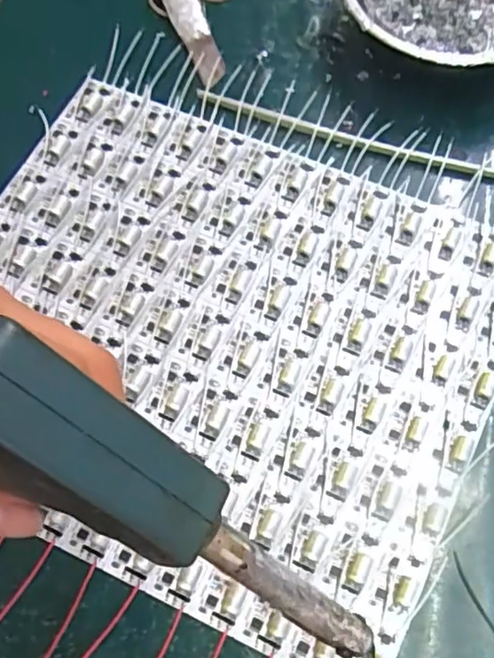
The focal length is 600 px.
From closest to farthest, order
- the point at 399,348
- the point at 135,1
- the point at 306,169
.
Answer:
the point at 399,348, the point at 306,169, the point at 135,1

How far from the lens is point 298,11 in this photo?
40.2cm

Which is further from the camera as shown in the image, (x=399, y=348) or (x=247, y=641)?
(x=399, y=348)

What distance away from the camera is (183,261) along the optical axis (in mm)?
327

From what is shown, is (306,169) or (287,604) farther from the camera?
(306,169)

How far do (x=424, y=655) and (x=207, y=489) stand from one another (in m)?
0.154

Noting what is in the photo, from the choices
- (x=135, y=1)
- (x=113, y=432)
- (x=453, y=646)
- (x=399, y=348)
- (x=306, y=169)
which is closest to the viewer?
(x=113, y=432)

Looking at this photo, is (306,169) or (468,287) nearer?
(468,287)

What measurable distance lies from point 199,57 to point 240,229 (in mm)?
126

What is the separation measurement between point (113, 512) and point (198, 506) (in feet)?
0.078

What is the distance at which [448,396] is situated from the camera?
28.7 cm

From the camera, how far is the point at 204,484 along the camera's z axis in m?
0.164

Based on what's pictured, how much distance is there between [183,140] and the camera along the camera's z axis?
1.180ft

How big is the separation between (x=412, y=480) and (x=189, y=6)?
318 millimetres

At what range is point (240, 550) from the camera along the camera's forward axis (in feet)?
0.583

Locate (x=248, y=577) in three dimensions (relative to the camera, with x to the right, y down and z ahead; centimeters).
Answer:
(0.1, 7.7, 18.0)

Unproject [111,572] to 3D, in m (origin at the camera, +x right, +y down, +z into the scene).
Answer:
(-0.061, 0.111, 0.270)

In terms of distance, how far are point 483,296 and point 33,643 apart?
270 millimetres

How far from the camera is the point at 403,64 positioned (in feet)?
1.202

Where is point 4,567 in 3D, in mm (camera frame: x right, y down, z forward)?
(-109, 109, 273)

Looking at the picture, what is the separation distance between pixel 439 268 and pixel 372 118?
98 mm

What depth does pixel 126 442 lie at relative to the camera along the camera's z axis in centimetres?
15.3

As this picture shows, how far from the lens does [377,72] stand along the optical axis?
37.4 centimetres
